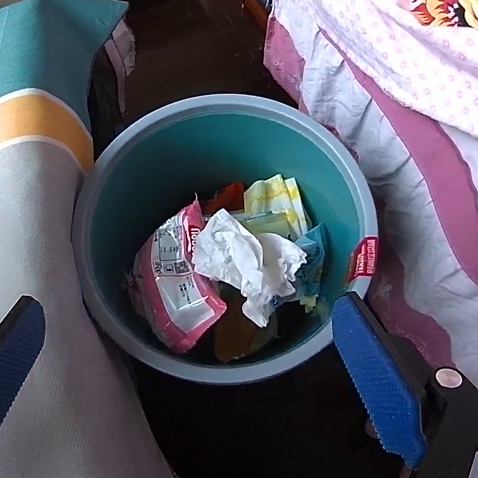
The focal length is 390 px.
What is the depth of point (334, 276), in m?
0.334
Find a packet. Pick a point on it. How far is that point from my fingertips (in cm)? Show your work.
Where the fingertips would meet: pixel (192, 301), depth ≈ 12.9 cm
Packet: pixel (179, 301), depth ≈ 26.5 cm
Forward = object depth - fingertip depth = 26.5 - 12.9 = 13.6 cm
Right of the fingertips ≈ -0.8 cm
Down from the fingertips ≈ 3.9 cm
Total distance = √(forward² + right² + down²) = √(13.6² + (-0.8)² + 3.9²) = 14.2 cm
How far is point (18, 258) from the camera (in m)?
0.231
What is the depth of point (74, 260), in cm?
28.0
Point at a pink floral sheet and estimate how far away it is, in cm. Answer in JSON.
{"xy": [464, 2], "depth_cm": 19.8}
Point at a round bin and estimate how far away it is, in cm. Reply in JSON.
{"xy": [196, 145], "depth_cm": 37.2}
